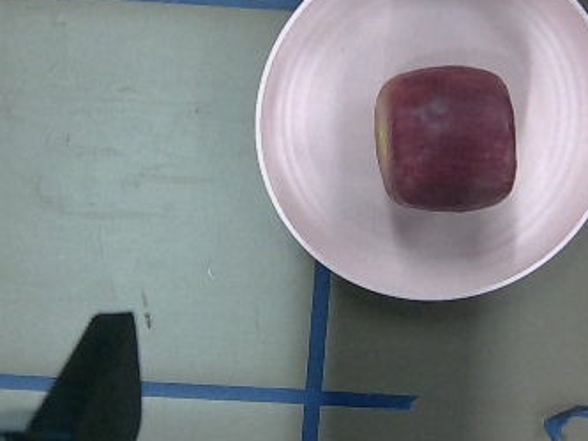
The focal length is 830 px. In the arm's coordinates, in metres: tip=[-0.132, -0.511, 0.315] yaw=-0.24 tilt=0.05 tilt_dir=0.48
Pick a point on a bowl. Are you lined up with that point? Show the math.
Bowl: pixel (438, 0)
Going straight down, the gripper lands at: (336, 105)
Offset right in the image ~ 0.056 m
Offset up in the image ~ 0.057 m
Image right, in the arm's axes = (cos(yaw), sin(yaw)) = (cos(-0.24), sin(-0.24)) = (0.971, -0.238)
Image up, in the arm's axes = (-sin(yaw), cos(yaw)) = (0.238, 0.971)
Move = offset right * image right + offset up * image up = 0.056 * (0.971, -0.238) + 0.057 * (0.238, 0.971) = (0.068, 0.042) m
Target = tip + move = (-0.132, -0.511) + (0.068, 0.042) = (-0.064, -0.469) m
Distance to move = sqrt(0.068**2 + 0.042**2) = 0.080 m
Lined up (within 0.02 m)? 0.080 >= 0.02, so no
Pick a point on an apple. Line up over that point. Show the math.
Apple: pixel (442, 119)
Going straight down, the gripper lands at: (336, 105)
Offset right in the image ~ 0.048 m
Offset up in the image ~ 0.003 m
Image right, in the arm's axes = (cos(yaw), sin(yaw)) = (cos(-0.24), sin(-0.24)) = (0.971, -0.238)
Image up, in the arm's axes = (-sin(yaw), cos(yaw)) = (0.238, 0.971)
Move = offset right * image right + offset up * image up = 0.048 * (0.971, -0.238) + 0.003 * (0.238, 0.971) = (0.047, -0.009) m
Target = tip + move = (-0.132, -0.511) + (0.047, -0.009) = (-0.085, -0.520) m
Distance to move = sqrt(0.047**2 + (-0.009)**2) = 0.048 m
Lined up already (within 0.02 m)? 0.048 >= 0.02, so no
